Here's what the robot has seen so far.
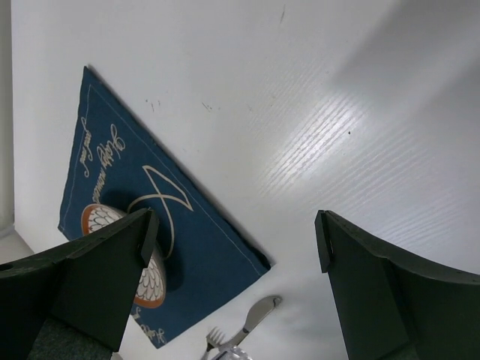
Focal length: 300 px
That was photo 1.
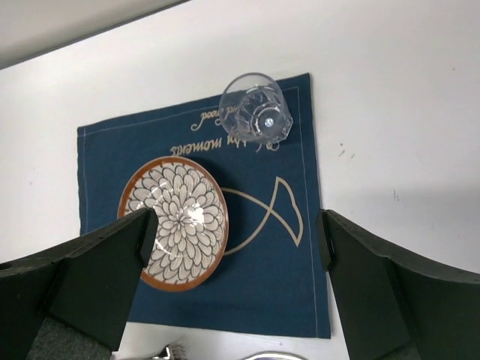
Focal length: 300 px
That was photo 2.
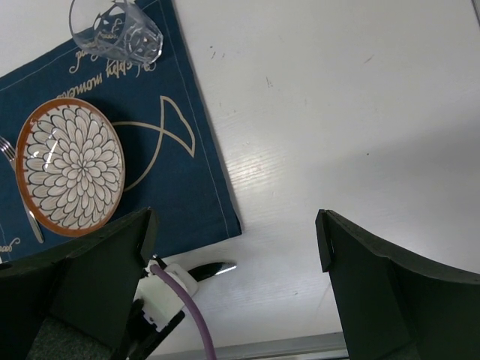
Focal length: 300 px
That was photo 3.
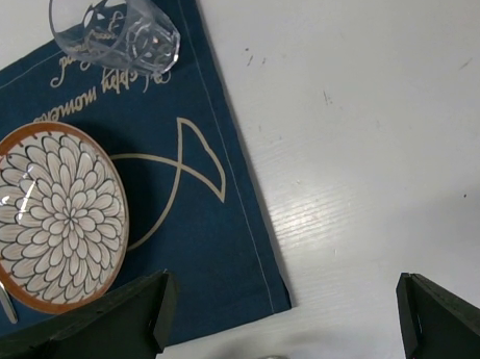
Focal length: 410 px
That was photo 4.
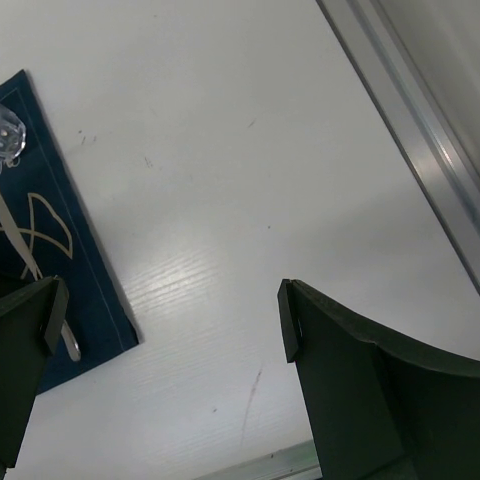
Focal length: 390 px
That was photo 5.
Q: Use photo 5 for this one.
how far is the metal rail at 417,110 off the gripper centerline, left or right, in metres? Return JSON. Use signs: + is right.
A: {"right_m": 0.232}
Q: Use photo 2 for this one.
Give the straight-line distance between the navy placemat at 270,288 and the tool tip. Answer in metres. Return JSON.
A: {"answer_m": 0.306}
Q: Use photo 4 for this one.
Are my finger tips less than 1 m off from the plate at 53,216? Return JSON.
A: {"answer": true}
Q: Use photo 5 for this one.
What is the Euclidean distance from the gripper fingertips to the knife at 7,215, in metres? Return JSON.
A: {"answer_m": 0.403}
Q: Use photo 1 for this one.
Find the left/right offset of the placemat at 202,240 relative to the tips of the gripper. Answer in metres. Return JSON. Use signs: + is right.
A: {"right_m": -0.056}
